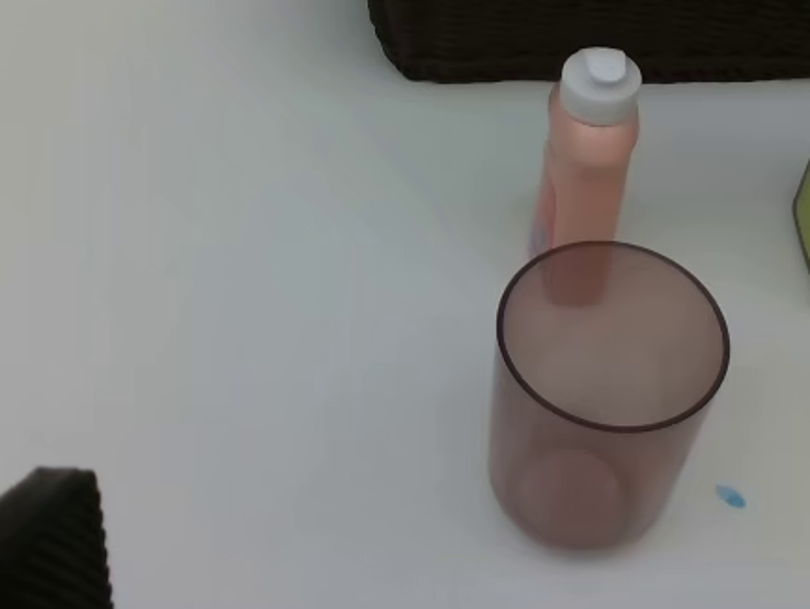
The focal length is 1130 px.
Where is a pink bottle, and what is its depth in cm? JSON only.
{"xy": [592, 103], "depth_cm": 39.2}
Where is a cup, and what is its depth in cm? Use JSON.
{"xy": [609, 374], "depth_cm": 39.6}
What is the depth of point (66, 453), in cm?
42.7
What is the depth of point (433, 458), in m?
0.43
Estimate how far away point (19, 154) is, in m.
0.52
